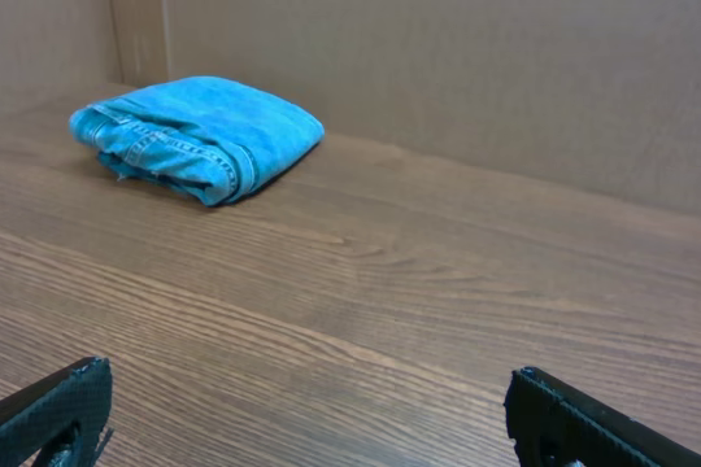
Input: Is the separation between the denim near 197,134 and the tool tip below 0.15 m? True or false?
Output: False.
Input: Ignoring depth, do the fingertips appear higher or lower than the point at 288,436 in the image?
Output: Higher.
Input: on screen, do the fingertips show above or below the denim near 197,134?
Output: Below.
